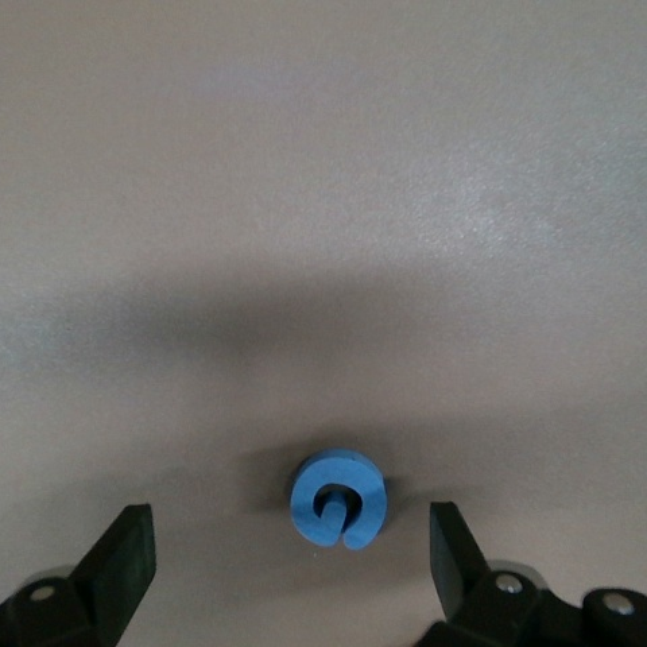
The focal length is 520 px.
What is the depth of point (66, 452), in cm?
18.3
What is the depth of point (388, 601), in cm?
18.2
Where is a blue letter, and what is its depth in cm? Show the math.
Pixel: (340, 499)
Endpoints: (290, 499), (387, 499)
Size in the image = 387 − 290 = 97 px
Physical size ≈ 3.2 cm
Distance = focal length × physical size / size in the image = 520 × 3.2 / 97 = 17.2 cm
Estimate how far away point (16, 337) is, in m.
0.180
